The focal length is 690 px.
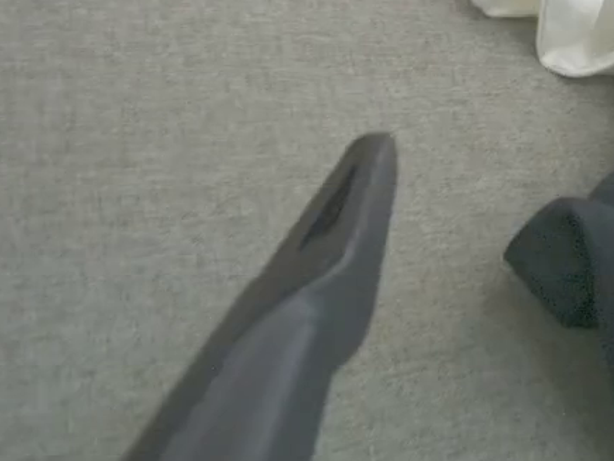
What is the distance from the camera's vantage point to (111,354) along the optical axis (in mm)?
165

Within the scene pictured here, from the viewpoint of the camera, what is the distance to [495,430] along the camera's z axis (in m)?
0.171

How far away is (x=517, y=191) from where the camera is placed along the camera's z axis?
200mm

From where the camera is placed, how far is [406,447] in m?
0.167

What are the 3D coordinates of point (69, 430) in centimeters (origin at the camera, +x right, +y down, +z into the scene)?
(-4.4, 3.7, 15.8)

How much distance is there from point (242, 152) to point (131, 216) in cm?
3.0

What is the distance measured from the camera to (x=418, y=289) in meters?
0.182

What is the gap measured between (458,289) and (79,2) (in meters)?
0.128

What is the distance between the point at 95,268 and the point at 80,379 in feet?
0.077

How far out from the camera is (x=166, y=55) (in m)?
0.199

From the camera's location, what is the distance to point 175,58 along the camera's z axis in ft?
0.652

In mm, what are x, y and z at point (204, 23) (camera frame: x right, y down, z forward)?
(-29, -59, 206)

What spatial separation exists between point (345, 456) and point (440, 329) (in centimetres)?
3.7

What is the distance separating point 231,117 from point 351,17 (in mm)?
55

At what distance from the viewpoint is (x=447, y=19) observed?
0.226m

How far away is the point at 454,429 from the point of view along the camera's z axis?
0.558 ft

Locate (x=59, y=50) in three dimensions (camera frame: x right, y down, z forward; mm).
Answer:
(-62, -47, 194)
